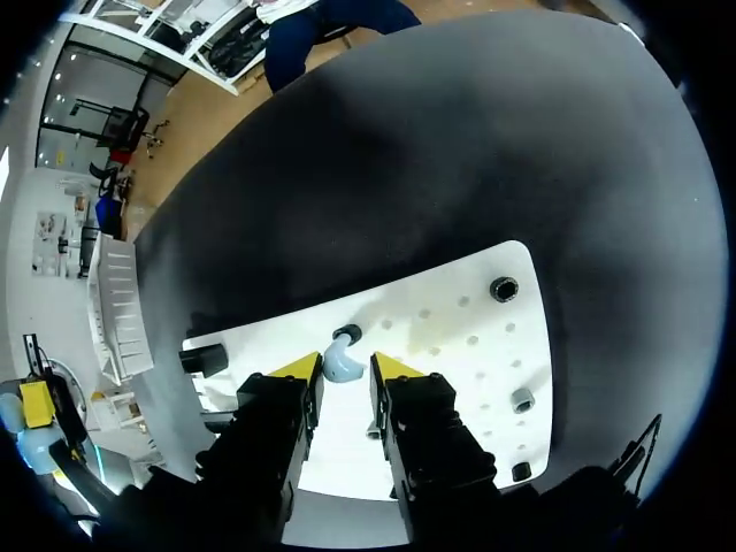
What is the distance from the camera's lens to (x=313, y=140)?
150 mm

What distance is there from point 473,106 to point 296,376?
169 mm

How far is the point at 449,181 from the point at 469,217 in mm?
23

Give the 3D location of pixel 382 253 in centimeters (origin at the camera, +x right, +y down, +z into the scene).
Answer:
(1.5, -0.8, 13.1)

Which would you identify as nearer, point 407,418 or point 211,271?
point 407,418

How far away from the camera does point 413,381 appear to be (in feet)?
0.264

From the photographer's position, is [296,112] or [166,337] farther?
[166,337]

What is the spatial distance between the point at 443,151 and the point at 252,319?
0.170 m

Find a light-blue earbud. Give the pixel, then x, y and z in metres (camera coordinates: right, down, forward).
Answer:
[339, 363], at (-0.006, 0.038, 0.092)

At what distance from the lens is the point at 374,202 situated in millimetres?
133

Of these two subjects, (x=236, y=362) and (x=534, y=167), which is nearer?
(x=534, y=167)

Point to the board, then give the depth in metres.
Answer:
(460, 334), 0.107 metres

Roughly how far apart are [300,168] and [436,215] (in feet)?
0.311

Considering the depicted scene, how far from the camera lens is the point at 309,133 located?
5.96 inches

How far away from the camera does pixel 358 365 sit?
95 mm

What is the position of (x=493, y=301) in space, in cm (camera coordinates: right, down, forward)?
(6.6, 1.6, 10.2)

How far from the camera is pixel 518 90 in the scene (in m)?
0.096

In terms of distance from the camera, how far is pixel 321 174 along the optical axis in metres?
0.147

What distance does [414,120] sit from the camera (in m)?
0.124
